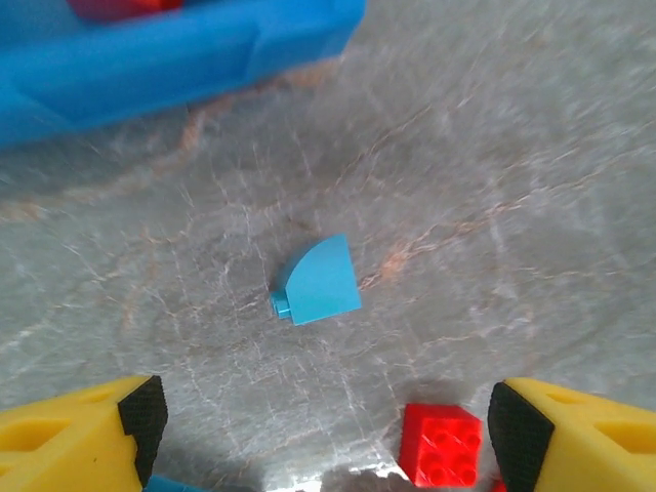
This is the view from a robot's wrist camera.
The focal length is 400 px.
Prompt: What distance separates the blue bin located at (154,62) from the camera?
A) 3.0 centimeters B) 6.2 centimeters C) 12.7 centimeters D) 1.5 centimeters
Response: C

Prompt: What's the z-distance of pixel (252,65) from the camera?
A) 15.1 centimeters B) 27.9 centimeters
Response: A

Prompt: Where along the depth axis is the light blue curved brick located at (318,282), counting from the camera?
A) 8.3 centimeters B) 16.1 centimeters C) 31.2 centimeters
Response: B

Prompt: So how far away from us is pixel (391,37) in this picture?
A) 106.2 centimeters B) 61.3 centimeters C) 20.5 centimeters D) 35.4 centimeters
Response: C

